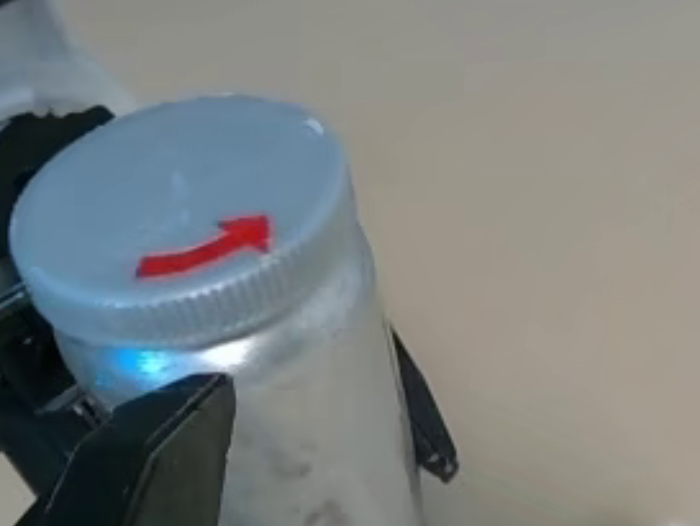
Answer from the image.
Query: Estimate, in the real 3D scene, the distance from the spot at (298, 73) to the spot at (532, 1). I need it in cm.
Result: 14.6 cm
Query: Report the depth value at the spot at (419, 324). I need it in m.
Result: 0.387 m
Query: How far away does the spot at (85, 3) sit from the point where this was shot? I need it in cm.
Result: 66.7 cm
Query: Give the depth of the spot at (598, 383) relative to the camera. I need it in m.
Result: 0.352 m
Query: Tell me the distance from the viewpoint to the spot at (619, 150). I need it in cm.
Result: 46.3 cm
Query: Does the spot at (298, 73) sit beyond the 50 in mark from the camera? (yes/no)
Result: no
